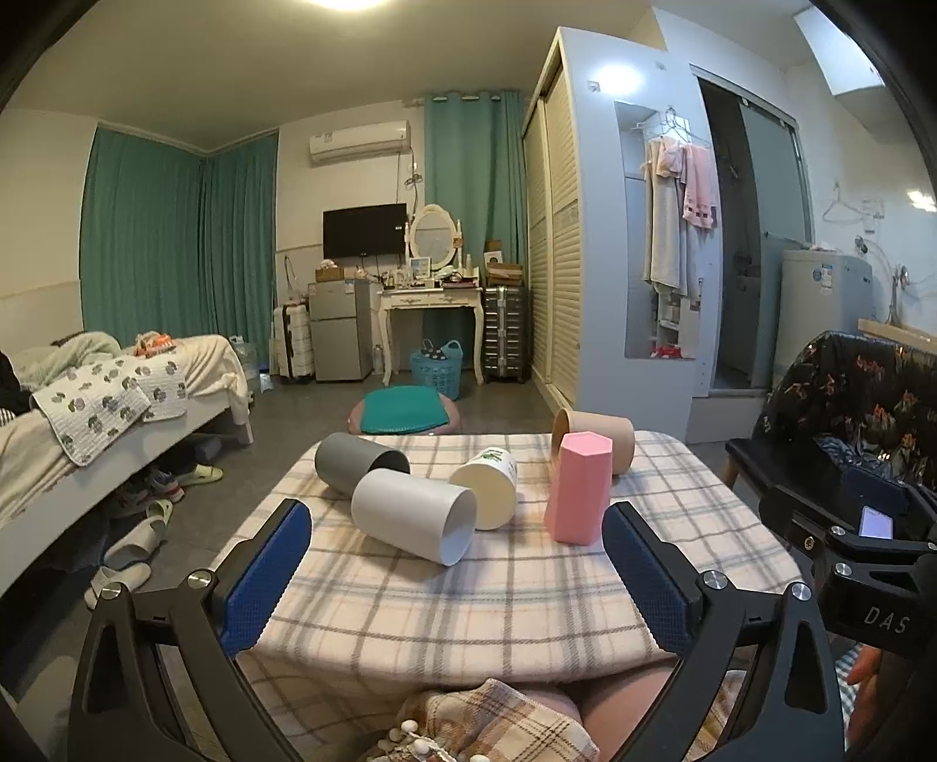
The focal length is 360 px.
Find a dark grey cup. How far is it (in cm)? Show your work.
Location: (358, 463)
Opposite edges: (350, 496), (370, 440)
Apparent size = √((370 - 350)² + (496 - 440)²) = 59 px
Real size ≈ 6.4 cm
Distance from the camera = focal length · real size / apparent size = 360 · 6.4 / 59 = 39.1 cm
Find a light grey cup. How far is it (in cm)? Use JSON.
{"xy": [413, 516], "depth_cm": 28.6}
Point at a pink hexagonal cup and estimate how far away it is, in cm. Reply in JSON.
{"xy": [577, 488], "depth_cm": 30.3}
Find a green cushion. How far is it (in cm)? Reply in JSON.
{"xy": [404, 414], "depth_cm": 79.8}
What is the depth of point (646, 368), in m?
1.437
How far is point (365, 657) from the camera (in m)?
0.203
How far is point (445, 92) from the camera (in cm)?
226.7
